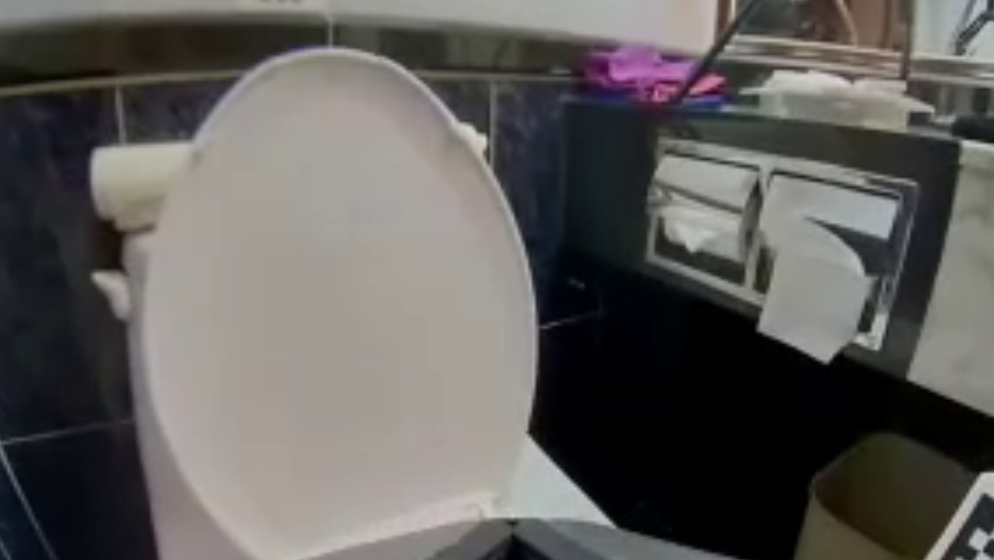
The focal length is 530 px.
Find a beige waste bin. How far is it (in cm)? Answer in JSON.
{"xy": [890, 495], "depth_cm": 71.0}
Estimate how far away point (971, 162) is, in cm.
34.9
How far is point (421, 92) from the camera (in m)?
0.461
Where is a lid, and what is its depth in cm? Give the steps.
Pixel: (341, 327)
Opposite edges: (143, 347), (519, 249)
Size in the image = √((519 − 143)² + (347 − 249)²) = 389 px
Real size ≈ 34.0 cm
Depth = focal length × real size / size in the image = 530 × 34.0 / 389 = 46.3 cm
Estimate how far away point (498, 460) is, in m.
0.521
